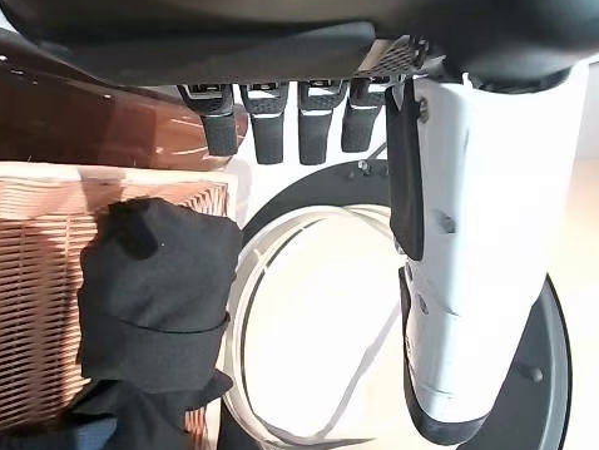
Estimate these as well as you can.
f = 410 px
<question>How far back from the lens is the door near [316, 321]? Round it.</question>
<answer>0.46 m</answer>
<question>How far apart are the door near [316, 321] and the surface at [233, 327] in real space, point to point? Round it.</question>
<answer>0.09 m</answer>
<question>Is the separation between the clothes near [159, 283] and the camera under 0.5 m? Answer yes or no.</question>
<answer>Yes</answer>
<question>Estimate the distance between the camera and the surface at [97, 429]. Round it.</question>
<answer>0.30 m</answer>
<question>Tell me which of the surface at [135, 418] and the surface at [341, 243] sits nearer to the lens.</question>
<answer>The surface at [135, 418]</answer>
